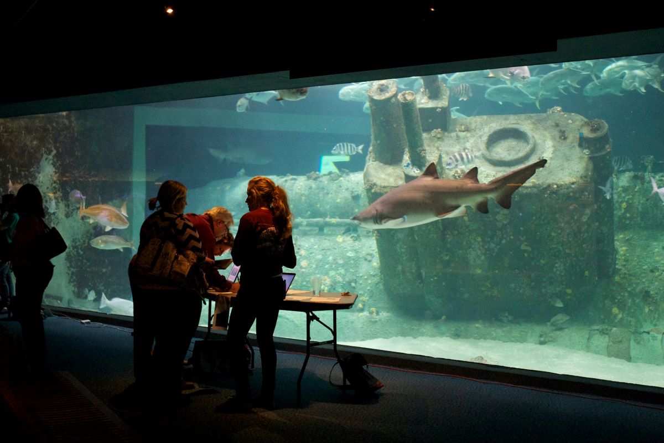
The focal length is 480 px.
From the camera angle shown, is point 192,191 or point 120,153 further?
point 192,191

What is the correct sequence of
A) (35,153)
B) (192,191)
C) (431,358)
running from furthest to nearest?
(192,191) → (35,153) → (431,358)

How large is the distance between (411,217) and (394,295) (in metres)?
5.92

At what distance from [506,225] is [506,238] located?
1.74 feet

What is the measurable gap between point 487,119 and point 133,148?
959 centimetres

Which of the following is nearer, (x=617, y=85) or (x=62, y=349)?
(x=62, y=349)

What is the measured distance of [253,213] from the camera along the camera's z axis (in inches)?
123

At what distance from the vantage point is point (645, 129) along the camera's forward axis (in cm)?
2478

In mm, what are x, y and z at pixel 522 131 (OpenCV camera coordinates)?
(4655, -2196, 11695)

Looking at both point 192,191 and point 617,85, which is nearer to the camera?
point 617,85

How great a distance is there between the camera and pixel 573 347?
1293 centimetres

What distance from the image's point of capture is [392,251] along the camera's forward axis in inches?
448

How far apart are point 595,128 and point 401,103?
4.59 m

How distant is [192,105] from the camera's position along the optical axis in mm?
24766

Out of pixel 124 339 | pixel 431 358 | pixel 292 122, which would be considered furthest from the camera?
pixel 292 122

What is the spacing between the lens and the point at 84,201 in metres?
12.2

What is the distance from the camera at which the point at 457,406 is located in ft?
11.7

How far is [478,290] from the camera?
12820mm

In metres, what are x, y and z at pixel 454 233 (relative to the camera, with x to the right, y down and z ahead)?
(2.74, 0.27, 10.77)

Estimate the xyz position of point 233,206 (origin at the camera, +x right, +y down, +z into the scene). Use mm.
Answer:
(-4076, -609, 19875)

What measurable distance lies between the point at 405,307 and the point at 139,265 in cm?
1076

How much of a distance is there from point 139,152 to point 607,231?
12.5m

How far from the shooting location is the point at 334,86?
3269 centimetres
